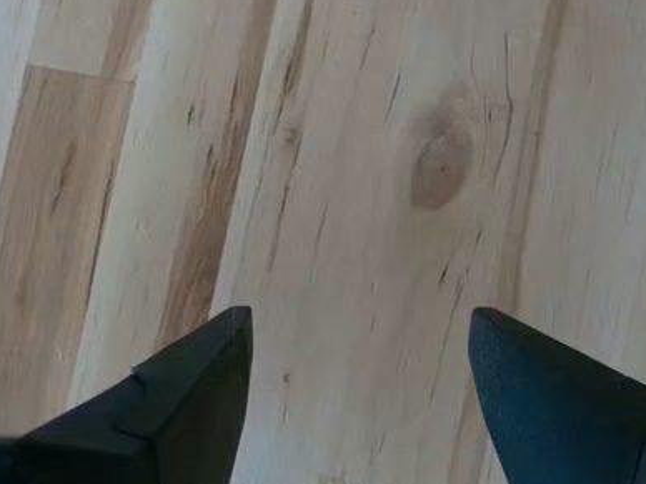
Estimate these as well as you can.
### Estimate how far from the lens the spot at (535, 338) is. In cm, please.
9.0 cm

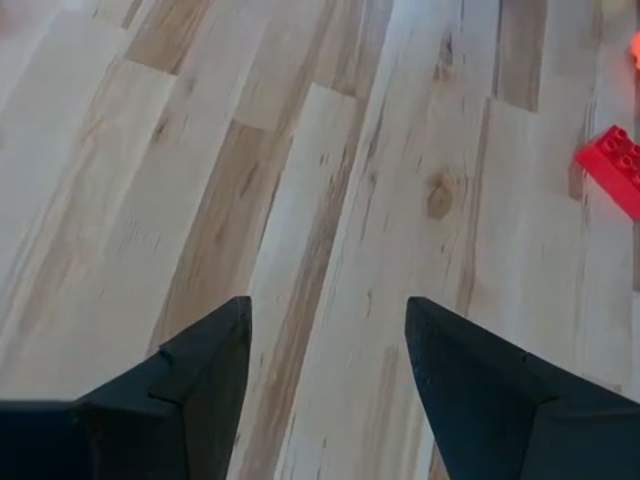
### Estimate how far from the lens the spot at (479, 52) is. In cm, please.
36.0 cm

